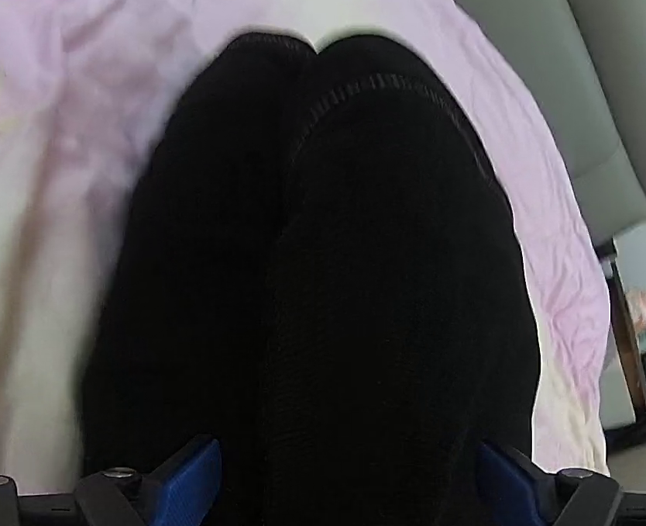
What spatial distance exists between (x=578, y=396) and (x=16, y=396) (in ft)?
3.462

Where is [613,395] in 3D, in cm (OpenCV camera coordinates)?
(94.7, 42.2, 167.0)

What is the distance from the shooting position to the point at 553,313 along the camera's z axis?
106.0cm

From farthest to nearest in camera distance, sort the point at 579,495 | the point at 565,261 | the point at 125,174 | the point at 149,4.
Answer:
the point at 565,261 → the point at 149,4 → the point at 125,174 → the point at 579,495

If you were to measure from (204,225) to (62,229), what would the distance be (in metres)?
0.053

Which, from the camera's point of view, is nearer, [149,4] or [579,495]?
[579,495]

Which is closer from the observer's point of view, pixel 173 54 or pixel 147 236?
pixel 147 236

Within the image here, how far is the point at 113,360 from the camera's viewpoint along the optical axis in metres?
0.173

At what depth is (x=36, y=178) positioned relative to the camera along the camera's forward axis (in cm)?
18.1

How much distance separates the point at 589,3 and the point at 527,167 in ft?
1.763

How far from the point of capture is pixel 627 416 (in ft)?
5.801

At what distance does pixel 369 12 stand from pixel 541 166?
0.554 metres

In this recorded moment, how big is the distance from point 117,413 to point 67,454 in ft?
0.080

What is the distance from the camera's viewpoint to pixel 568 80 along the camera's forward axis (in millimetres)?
1234

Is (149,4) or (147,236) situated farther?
(149,4)

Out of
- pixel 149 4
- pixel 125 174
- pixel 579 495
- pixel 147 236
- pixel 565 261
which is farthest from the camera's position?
pixel 565 261

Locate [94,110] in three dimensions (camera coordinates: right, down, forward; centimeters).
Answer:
(-9.4, -6.4, 21.8)

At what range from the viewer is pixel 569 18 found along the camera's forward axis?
3.797ft

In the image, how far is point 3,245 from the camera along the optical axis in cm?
16.3

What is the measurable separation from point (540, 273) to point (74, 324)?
0.964m

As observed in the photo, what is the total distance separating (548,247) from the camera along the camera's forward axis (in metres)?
1.025

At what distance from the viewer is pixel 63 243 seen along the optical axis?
7.45 inches

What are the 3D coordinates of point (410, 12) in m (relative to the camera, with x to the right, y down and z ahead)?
(0.116, -0.343, 0.727)
